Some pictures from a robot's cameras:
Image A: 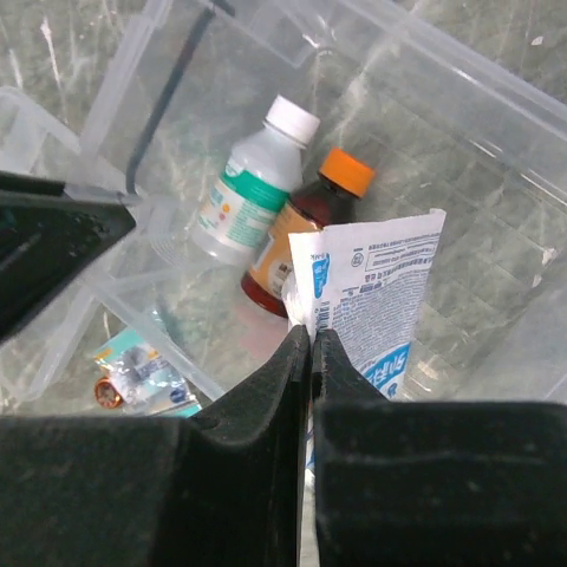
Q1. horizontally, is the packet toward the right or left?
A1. left

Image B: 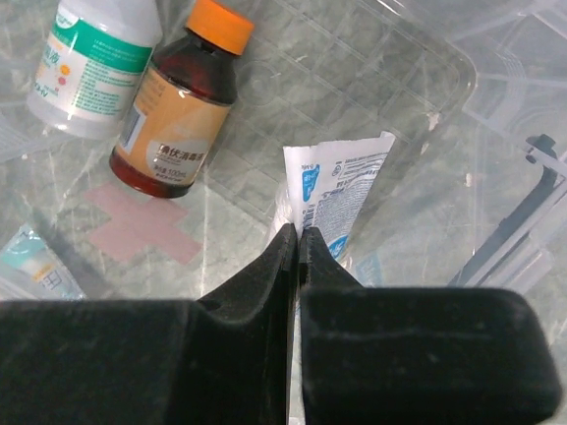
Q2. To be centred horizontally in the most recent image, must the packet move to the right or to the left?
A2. right

